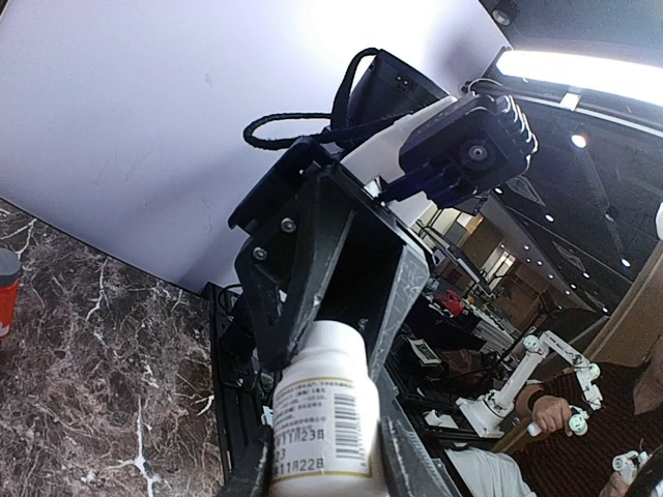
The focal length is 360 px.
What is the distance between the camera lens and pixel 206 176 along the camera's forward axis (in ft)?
2.257

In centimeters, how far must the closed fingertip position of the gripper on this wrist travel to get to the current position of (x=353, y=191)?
10.6

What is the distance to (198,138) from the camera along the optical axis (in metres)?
0.649

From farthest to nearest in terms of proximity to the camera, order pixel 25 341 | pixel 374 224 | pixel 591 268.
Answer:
pixel 591 268
pixel 25 341
pixel 374 224

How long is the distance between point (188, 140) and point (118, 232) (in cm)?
25.1

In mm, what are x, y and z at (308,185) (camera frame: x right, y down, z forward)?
(-6, -27, 150)

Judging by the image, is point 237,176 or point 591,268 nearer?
point 237,176

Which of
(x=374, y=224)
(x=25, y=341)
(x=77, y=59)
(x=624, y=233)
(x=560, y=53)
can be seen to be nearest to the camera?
(x=374, y=224)

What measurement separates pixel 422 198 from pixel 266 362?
0.112 meters

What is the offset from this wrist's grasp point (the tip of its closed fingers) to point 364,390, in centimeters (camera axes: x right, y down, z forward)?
(0.9, -1.4, 0.2)

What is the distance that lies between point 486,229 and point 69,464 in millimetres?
5510

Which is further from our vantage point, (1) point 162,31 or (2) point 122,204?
(2) point 122,204

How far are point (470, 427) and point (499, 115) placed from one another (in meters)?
1.043

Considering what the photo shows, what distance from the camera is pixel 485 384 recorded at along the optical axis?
10.651 feet

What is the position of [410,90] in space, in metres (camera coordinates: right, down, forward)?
(0.056, -0.103, 0.209)

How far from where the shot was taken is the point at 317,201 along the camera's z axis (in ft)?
0.464

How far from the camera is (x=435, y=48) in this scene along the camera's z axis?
688 mm

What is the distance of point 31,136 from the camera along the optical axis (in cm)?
52.7

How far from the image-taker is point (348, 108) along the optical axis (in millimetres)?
227

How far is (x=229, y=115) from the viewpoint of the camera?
25.46 inches

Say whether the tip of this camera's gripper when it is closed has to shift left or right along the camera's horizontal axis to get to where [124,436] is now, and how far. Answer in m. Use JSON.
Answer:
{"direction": "left", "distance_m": 0.241}

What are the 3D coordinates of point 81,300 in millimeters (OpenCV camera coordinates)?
(-386, 81, 473)

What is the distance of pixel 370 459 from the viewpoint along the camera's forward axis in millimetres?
74

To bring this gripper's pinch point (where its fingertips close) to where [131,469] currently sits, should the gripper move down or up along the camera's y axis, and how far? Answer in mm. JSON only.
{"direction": "down", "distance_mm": 195}

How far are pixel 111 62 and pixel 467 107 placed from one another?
68.2 cm

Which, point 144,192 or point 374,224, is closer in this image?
point 374,224

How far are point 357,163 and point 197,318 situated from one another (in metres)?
0.575
